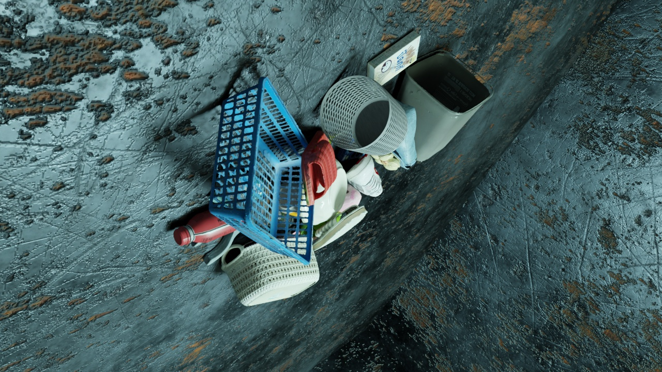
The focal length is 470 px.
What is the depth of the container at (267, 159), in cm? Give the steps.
Opposite edges: (265, 77), (258, 243)
Actual span ≈ 31.7 cm
Span in pixels = √((265 - 258)² + (243 - 77)²) = 166 px
Distance = focal length × actual span / span in pixels = 470 × 31.7 / 166 = 89.8 cm
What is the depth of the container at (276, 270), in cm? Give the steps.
Opposite edges: (222, 269), (317, 264)
Actual span ≈ 24.9 cm
Span in pixels = √((317 - 222)² + (269 - 264)²) = 95 px
Distance = focal length × actual span / span in pixels = 470 × 24.9 / 95 = 123.2 cm
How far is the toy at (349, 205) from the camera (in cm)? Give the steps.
Opposite edges: (355, 189), (316, 236)
Actual span ≈ 17.6 cm
Span in pixels = √((355 - 316)² + (236 - 189)²) = 61 px
Distance = focal length × actual span / span in pixels = 470 × 17.6 / 61 = 135.6 cm
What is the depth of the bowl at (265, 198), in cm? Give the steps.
Opposite edges: (269, 182), (270, 227)
Actual span ≈ 10.2 cm
Span in pixels = √((270 - 269)² + (227 - 182)²) = 45 px
Distance = focal length × actual span / span in pixels = 470 × 10.2 / 45 = 106.5 cm
